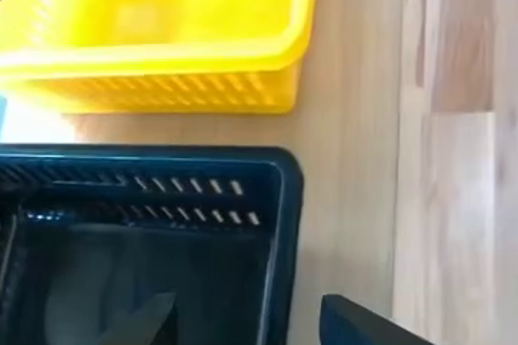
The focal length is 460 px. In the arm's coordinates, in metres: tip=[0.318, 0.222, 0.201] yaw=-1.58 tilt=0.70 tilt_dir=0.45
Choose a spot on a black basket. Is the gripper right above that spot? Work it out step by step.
Black basket: pixel (36, 234)
Where the gripper would land: (274, 322)
Offset right in the image ≈ -0.127 m
Offset up in the image ≈ 0.050 m
Image right, in the arm's axes = (cos(yaw), sin(yaw)) = (cos(-1.58), sin(-1.58)) = (-0.009, -1.000)
Image up, in the arm's axes = (-sin(yaw), cos(yaw)) = (1.000, -0.009)
Move = offset right × image right + offset up × image up = -0.127 × (-0.009, -1.000) + 0.050 × (1.000, -0.009) = (0.051, 0.127) m
New position = tip + move = (0.318, 0.222) + (0.051, 0.127) = (0.369, 0.349) m
Length of the move = √(0.051² + 0.127²) = 0.137 m
Lined up (within 0.02 m)? 0.137 ≥ 0.02, so no
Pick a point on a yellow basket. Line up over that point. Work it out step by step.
Yellow basket: pixel (201, 47)
Where the gripper would land: (274, 322)
Offset right in the image ≈ -0.019 m
Offset up in the image ≈ 0.086 m
Image right, in the arm's axes = (cos(yaw), sin(yaw)) = (cos(-1.58), sin(-1.58)) = (-0.009, -1.000)
Image up, in the arm's axes = (-sin(yaw), cos(yaw)) = (1.000, -0.009)
Move = offset right × image right + offset up × image up = -0.019 × (-0.009, -1.000) + 0.086 × (1.000, -0.009) = (0.086, 0.018) m
New position = tip + move = (0.318, 0.222) + (0.086, 0.018) = (0.404, 0.240) m
Length of the move = √(0.086² + 0.018²) = 0.088 m
Lined up before moving (within 0.02 m)? 0.088 ≥ 0.02, so no
